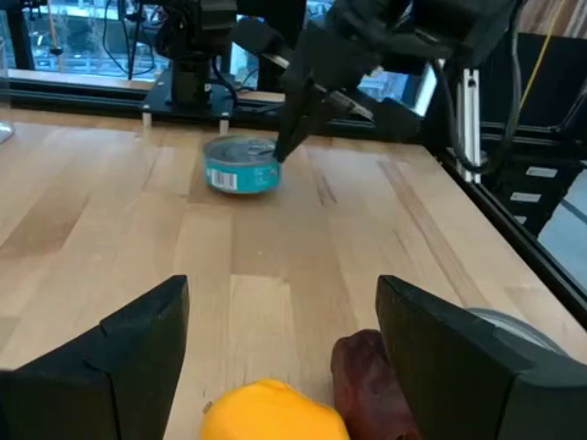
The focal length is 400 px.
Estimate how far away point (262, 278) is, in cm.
34.7
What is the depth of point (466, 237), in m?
0.424
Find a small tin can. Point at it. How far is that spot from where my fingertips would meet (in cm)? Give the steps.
Where the fingertips would meet: at (278, 293), depth ≈ 11.0 cm
Small tin can: at (242, 171), depth ≈ 41.4 cm
Forward = object depth − fingertip depth = 41.4 − 11.0 = 30.4 cm
Right of the fingertips ≈ -0.9 cm
Down from the fingertips ≈ -7.4 cm
Straight-line distance = √(forward² + right² + down²) = √(30.4² + (-0.9)² + (-7.4)²) = 31.3 cm
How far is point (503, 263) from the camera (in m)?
0.391
